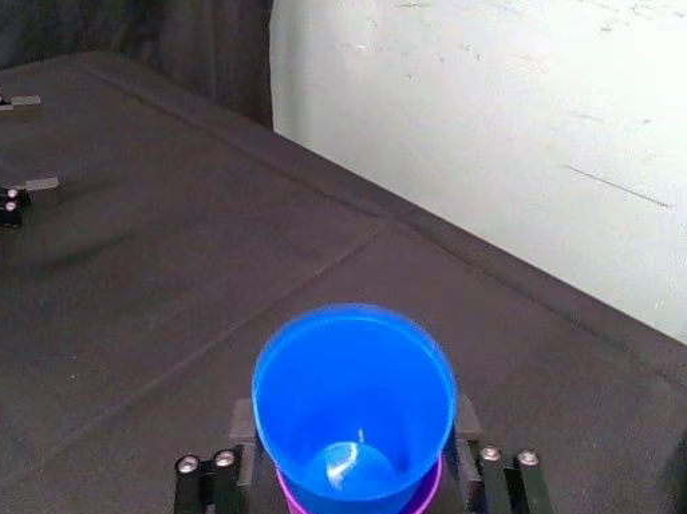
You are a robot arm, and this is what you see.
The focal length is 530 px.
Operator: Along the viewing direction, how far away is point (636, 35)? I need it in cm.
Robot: about 52.9 cm
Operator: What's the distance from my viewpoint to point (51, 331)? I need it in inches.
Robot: about 13.5 in
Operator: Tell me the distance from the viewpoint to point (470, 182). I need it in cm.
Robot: about 75.1 cm
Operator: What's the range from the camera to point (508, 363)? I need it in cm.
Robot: about 34.3 cm
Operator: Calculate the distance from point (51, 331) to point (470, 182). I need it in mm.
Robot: about 575 mm
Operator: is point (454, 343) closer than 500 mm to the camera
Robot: yes
